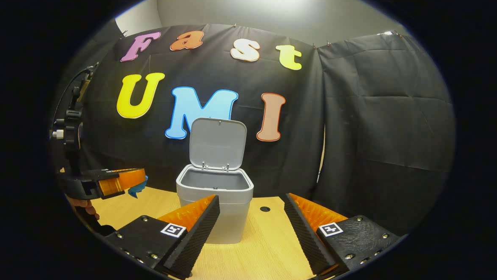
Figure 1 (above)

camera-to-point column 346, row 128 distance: 597 mm.
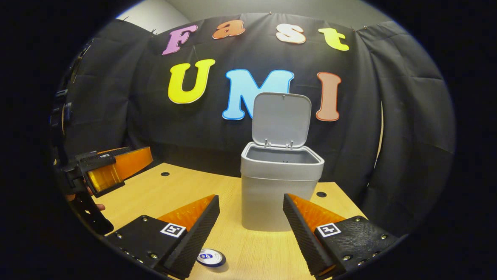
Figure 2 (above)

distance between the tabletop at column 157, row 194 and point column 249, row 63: 822 mm.
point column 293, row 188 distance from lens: 289 mm.
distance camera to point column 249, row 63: 599 mm.
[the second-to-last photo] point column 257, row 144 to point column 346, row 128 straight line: 521 mm.
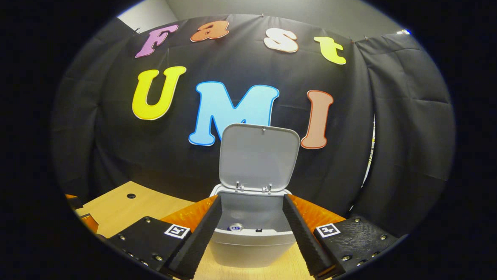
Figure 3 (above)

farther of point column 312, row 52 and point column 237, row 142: Point column 312, row 52.
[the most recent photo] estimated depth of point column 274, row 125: 527 mm.
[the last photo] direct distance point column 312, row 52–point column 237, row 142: 659 mm.
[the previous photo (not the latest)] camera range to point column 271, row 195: 302 mm.
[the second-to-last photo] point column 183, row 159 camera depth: 742 mm.
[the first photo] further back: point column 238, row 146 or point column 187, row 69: Point column 187, row 69.
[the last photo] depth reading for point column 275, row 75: 509 mm.
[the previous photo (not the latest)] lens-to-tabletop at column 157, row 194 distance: 426 mm.
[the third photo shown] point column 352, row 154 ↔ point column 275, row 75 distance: 588 mm.
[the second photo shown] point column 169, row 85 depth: 644 mm.
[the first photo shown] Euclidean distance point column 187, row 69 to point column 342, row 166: 1044 mm.
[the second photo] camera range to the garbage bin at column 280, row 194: 299 mm.
